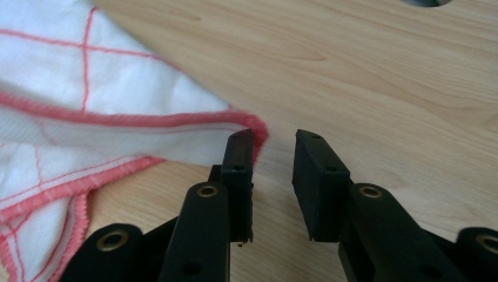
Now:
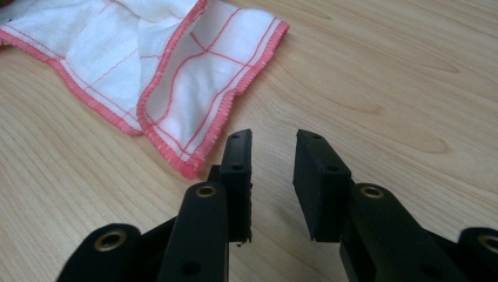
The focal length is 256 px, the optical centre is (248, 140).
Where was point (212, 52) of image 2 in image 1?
hidden
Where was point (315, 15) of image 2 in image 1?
[184, 18]
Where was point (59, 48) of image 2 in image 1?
out of view
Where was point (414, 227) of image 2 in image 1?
on the gripper
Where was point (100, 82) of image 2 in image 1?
out of view
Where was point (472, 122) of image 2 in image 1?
[336, 111]
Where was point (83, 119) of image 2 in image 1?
out of view
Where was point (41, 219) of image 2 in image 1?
out of view
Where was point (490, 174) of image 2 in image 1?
[350, 163]
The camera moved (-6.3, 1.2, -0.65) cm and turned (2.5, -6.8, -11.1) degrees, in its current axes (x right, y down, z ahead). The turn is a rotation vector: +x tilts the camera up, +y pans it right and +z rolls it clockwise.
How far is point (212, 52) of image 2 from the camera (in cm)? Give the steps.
Match in image 1: hidden, so can't triangulate
Depth ≈ 18.7 cm
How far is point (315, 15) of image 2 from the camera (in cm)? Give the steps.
Match in image 1: (184, 18)
Lens distortion: small
Without the rotation = (184, 18) rotated by (-2.5, 6.8, 11.1) degrees = (239, 27)
Shift in x = 239 - 315 = -76 px
Pixels from centre = 239 - 248 = -9 px
Depth = (focal length * move right - pixels from centre * move ahead) / shift = (256 * (-6.3) - (-9) * (-0.65)) / (-76) = (-1612.8 - 5.85) / (-76) = -1618.65 / (-76) = 21.3 cm
